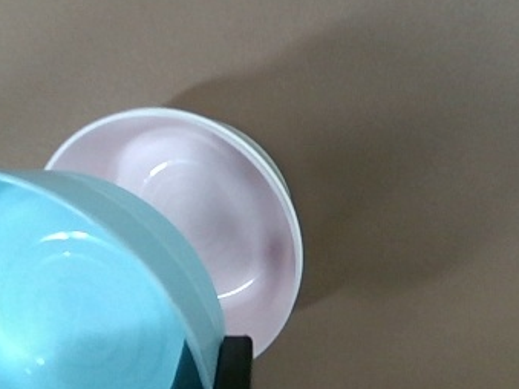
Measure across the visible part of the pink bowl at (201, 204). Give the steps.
True size ≈ 10.9 cm
Edge pixels: (109, 116), (297, 289)
Size in the image = √((297 - 109)² + (289 - 116)²) = 255 px
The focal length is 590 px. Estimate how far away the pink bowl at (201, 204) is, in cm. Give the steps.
Distance from the camera = focal length × true size / size in the image = 590 × 10.9 / 255 = 25.2 cm
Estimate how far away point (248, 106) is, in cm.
27.5
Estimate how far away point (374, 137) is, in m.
0.266
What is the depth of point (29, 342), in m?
0.195
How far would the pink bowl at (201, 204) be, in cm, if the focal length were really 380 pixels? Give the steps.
Distance from the camera = focal length × true size / size in the image = 380 × 10.9 / 255 = 16.2 cm
